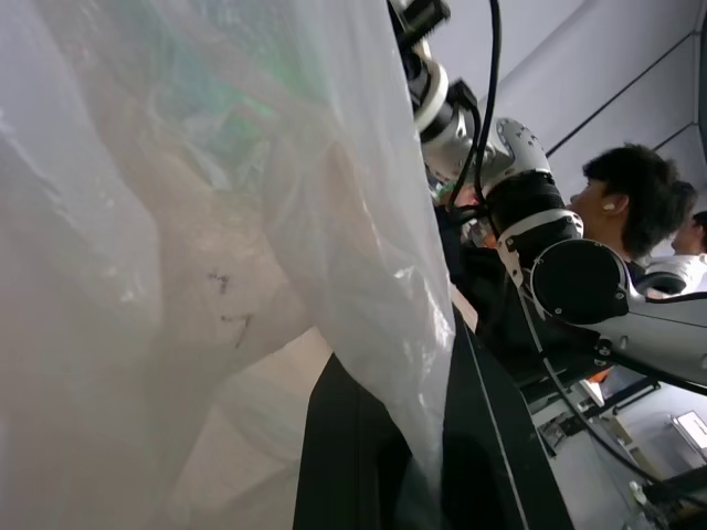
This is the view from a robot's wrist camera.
<question>Which of these is closer to the viewer: pixel (497, 200) or pixel (438, 98)?</question>
<answer>pixel (438, 98)</answer>
<question>pixel (657, 324) further from lens than pixel (619, 189)
Return a boolean.</question>
<answer>false</answer>
<question>Pick the nearer of pixel (475, 167) and pixel (666, 169).</question>
<answer>pixel (475, 167)</answer>
<question>How far does the camera sit from pixel (600, 324)? Round it.</question>
<answer>around 29 centimeters</answer>
